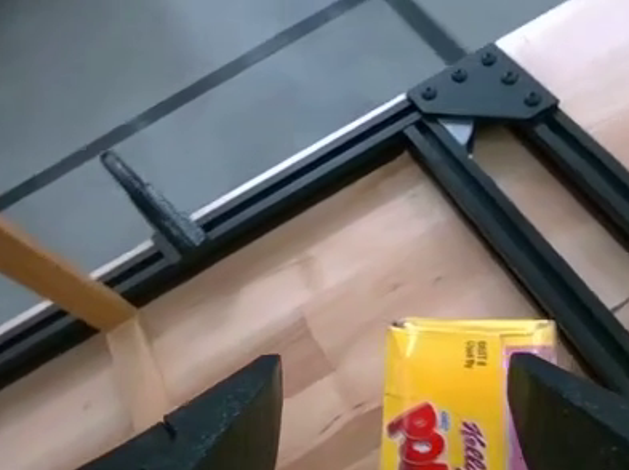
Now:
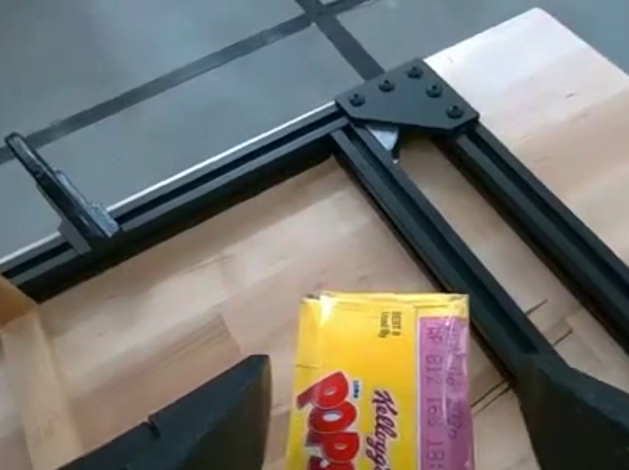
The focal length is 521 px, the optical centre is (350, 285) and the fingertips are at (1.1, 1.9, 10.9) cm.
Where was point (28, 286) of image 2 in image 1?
[128, 294]
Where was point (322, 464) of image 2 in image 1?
out of view
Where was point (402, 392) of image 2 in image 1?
[490, 424]
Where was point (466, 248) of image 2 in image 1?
[546, 244]
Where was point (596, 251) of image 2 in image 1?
out of view
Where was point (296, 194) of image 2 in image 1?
[370, 192]
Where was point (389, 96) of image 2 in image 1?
[462, 87]
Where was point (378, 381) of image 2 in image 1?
[466, 412]
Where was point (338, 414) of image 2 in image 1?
[427, 445]
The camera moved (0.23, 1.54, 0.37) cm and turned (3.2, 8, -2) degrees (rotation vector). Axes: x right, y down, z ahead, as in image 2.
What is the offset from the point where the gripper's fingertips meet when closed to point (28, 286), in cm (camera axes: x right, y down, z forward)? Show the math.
In image 1: (128, 294)
Lens distortion: small
Without the rotation = (128, 294) rotated by (-3.2, -8, 2) degrees = (35, 315)
Shift in y = 315 - 286 = 29 px
Pixels from centre = 315 - 285 = 30 px
Depth = (focal length * move down - pixels from centre * move ahead) / shift = (521 * 1.54 - 30 * 0.37) / 29 = (802.34 - 11.1) / 29 = 791.24 / 29 = 27.3 cm
Right of the camera: about -17.1 cm
Down from the camera: about 0.1 cm
Offset = (right, down, depth) - fingertips = (-17.1, 0.1, 27.3) - (1.1, 1.9, 10.9) = (-18.2, -1.8, 16.4) cm
Would closing now pinch that exact spot? no
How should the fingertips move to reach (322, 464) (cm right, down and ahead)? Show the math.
In image 1: out of view, so can't triangulate
Depth: about 11.0 cm
Right of the camera = (x - centre x) * depth / focal length = (322 - 350) * 11.0 / 521 = -0.6 cm
Down from the camera = (y - centre y) * depth / focal length = (464 - 285) * 11.0 / 521 = 3.8 cm
Offset = (right, down, depth) - fingertips = (-0.6, 3.8, 11.0) - (1.1, 1.9, 10.9) = (-1.7, 1.9, 0.1) cm
Would closing now pinch that exact spot? no
